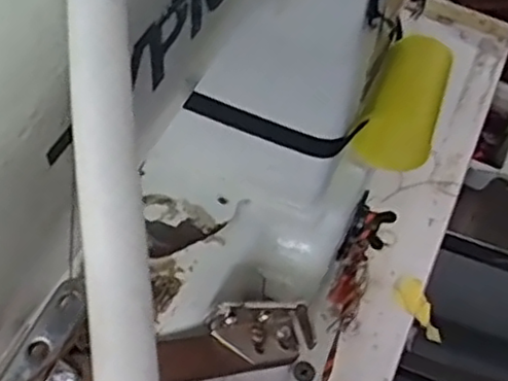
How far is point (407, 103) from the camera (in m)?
0.34
